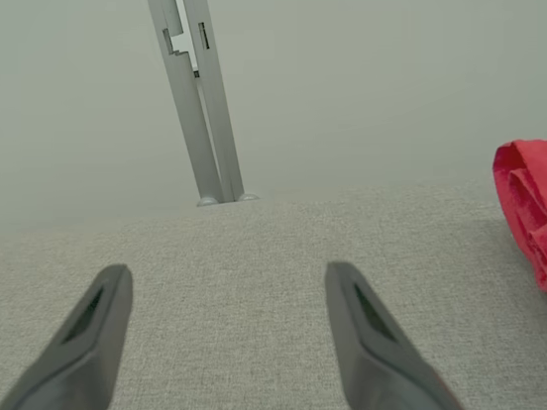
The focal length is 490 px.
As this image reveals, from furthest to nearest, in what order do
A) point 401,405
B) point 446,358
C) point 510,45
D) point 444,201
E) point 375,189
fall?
point 510,45 > point 375,189 > point 444,201 > point 446,358 > point 401,405

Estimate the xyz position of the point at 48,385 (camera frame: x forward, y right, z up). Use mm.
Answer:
(72, -36, -29)

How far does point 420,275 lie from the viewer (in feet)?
1.038

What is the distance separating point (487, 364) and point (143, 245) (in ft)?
0.900

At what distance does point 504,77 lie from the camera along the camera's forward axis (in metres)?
0.702

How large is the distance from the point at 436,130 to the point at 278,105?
8.90 inches

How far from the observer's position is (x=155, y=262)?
37.8 centimetres

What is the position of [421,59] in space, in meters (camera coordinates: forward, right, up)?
(0.693, 0.194, 0.193)

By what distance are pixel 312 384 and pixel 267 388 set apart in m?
0.023

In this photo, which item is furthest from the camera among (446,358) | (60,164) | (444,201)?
(60,164)

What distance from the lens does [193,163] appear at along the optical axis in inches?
30.68

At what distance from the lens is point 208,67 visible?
70.3 cm

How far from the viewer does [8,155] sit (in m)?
0.782

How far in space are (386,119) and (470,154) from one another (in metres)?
0.134

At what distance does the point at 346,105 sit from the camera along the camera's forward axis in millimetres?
722

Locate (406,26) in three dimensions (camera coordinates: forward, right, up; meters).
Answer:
(0.675, 0.170, 0.232)

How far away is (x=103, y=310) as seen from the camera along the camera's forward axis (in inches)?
3.53

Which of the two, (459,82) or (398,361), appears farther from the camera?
(459,82)

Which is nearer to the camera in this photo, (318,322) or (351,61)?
(318,322)

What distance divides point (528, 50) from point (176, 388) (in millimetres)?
648

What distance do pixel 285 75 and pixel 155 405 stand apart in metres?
0.546

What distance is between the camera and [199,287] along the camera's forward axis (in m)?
0.336

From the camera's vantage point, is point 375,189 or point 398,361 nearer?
point 398,361
